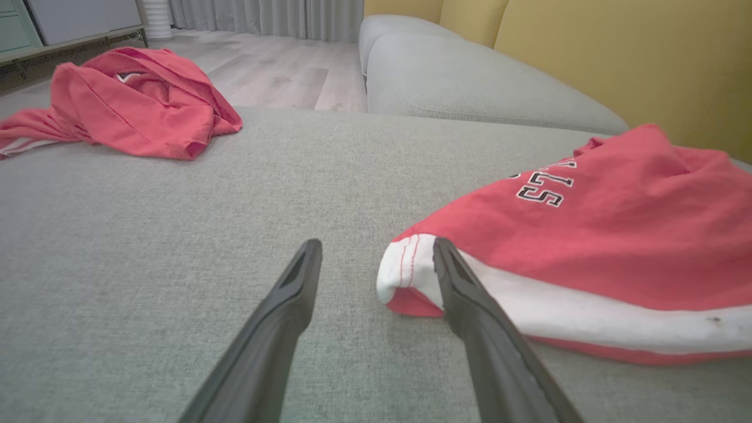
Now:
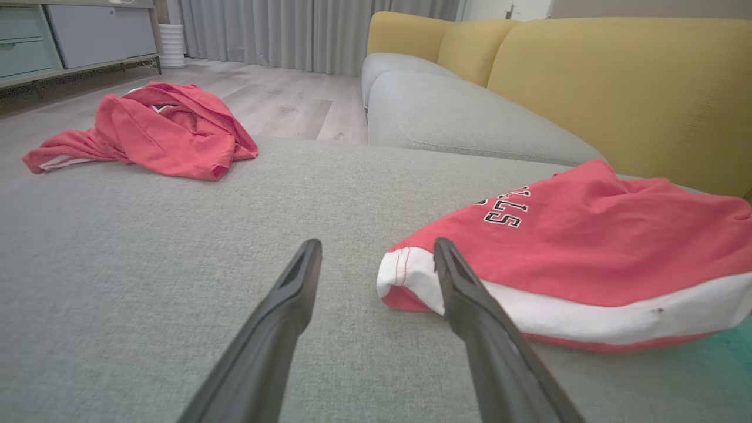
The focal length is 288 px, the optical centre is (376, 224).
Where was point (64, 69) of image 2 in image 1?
[45, 46]
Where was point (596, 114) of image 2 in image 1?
[616, 74]
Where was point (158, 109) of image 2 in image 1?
[123, 78]
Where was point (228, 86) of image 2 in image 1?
[219, 57]
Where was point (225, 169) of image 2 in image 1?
[202, 146]
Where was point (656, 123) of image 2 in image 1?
[683, 83]
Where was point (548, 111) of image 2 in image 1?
[562, 73]
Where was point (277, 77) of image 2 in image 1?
[270, 46]
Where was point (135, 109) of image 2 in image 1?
[95, 79]
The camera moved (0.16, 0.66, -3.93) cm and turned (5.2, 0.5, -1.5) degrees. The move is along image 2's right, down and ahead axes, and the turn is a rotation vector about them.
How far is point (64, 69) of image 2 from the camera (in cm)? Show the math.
Match in image 1: (45, 46)
Lens distortion: too large to triangulate
Depth by eye ≈ 147.9 cm
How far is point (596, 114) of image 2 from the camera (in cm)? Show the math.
Match in image 1: (616, 74)
Lens distortion: too large to triangulate
Depth by eye ≈ 79.1 cm
